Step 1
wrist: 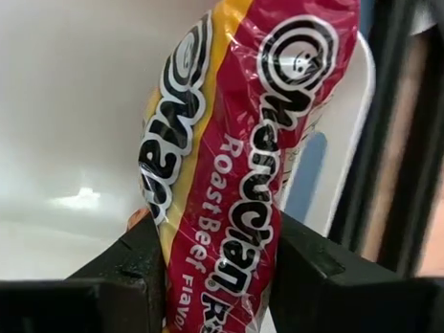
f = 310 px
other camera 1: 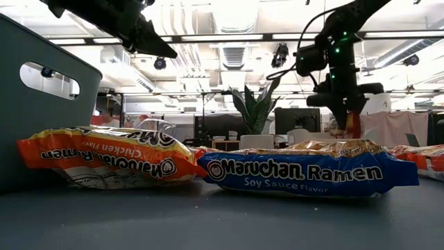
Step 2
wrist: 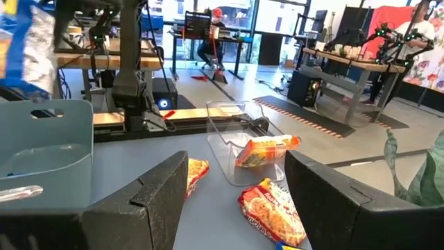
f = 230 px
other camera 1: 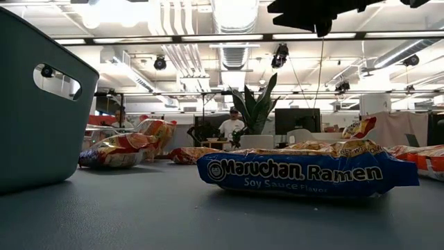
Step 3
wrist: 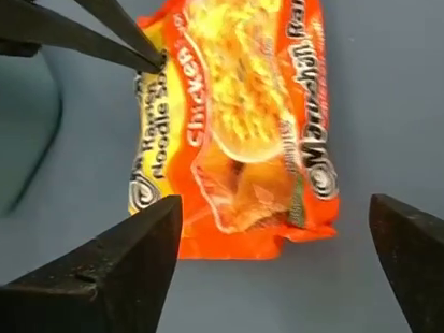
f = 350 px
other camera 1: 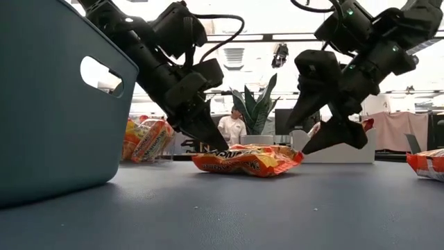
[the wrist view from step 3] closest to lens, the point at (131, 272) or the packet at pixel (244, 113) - the point at (131, 272)
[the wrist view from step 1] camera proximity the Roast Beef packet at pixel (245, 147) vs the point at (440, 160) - the Roast Beef packet at pixel (245, 147)
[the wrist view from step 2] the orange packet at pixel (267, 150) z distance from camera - 45.7 cm
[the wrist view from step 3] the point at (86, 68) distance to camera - 29.3 cm
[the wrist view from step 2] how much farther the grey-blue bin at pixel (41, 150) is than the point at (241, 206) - 8.2 cm
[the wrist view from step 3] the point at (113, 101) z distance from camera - 26.1 cm
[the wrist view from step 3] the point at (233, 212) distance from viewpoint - 14.2 cm
